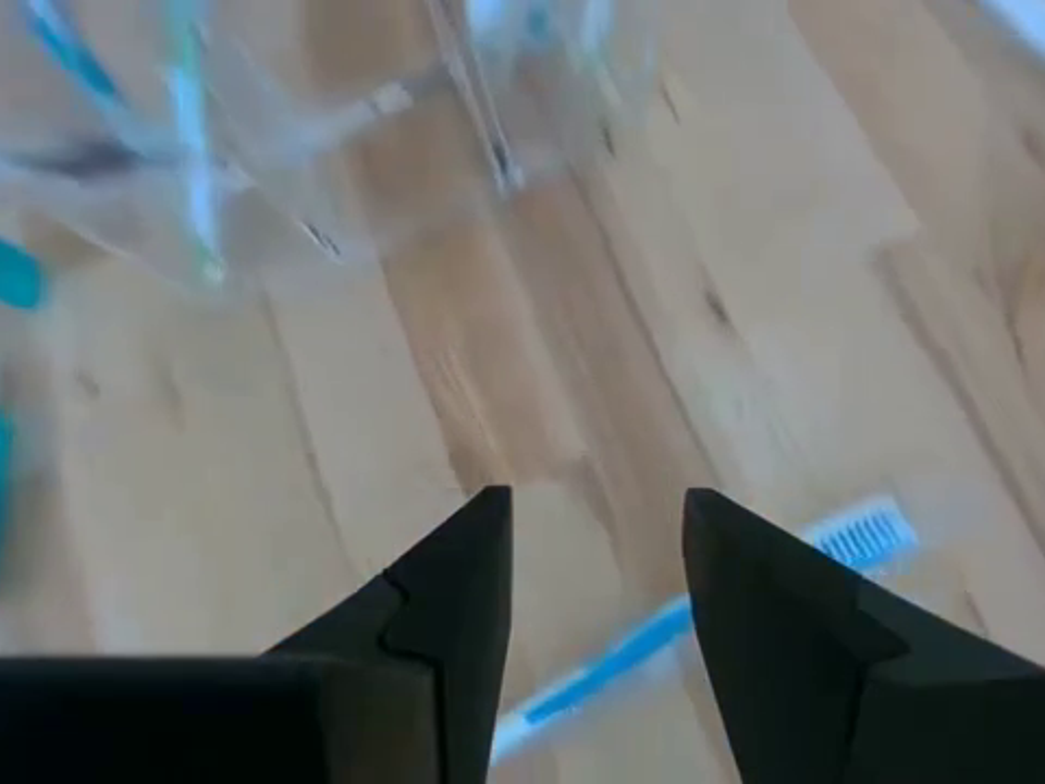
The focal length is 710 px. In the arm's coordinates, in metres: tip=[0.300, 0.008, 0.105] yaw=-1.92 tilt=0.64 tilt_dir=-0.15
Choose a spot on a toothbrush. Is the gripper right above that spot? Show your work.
Toothbrush: at (867, 536)
Where the gripper would land: (621, 551)
Error right in the picture ≈ 0.074 m
Error up in the picture ≈ 0.005 m
Picture right, in the arm's axes = (cos(yaw), sin(yaw)) = (cos(-1.92), sin(-1.92)) = (-0.342, -0.940)
Picture up, in the arm's axes = (-sin(yaw), cos(yaw)) = (0.940, -0.342)
Move = error right × picture right + error up × picture up = 0.074 × (-0.342, -0.940) + 0.005 × (0.940, -0.342) = (-0.021, -0.071) m
New position = tip + move = (0.300, 0.008) + (-0.021, -0.071) = (0.279, -0.063) m
Length of the move = √((-0.021)² + (-0.071)²) = 0.074 m
Lined up (within 0.02 m)? 0.074 ≥ 0.02, so no
